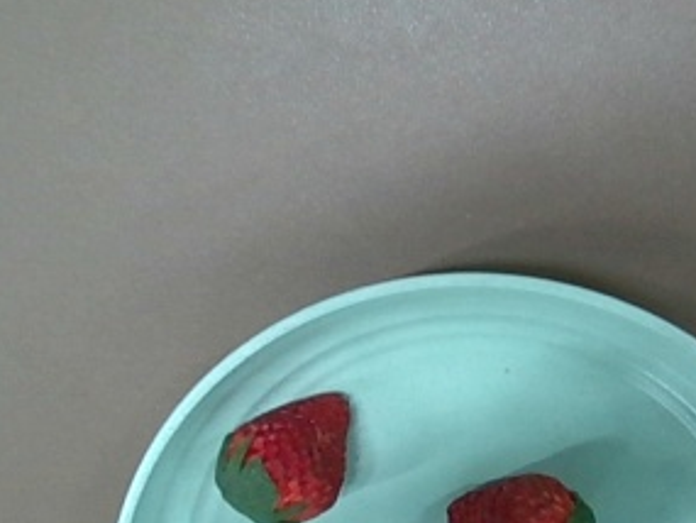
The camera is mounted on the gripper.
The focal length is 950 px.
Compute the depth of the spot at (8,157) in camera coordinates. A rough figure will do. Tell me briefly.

Close to 266 mm.

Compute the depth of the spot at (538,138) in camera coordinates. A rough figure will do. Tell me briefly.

Close to 240 mm.

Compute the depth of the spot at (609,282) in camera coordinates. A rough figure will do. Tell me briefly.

Close to 243 mm.

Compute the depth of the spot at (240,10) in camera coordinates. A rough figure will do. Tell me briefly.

Close to 249 mm.

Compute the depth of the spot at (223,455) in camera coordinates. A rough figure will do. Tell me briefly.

Close to 240 mm.

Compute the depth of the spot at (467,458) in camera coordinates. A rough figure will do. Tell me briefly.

Close to 253 mm.

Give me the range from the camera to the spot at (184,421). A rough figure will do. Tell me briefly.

About 240 mm.

